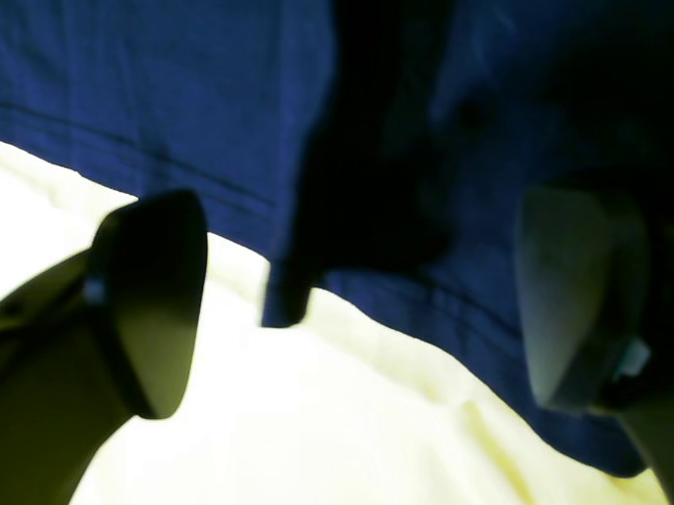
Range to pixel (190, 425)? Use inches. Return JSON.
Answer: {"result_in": 10.6}
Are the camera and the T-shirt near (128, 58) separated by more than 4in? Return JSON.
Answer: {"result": true}
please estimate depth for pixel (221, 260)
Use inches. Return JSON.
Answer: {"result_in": 8.1}
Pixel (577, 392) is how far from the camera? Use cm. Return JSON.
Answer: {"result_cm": 7.7}
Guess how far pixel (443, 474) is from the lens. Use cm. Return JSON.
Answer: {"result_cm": 18.0}
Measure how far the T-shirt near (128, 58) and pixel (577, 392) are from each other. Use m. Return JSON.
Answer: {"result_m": 0.182}
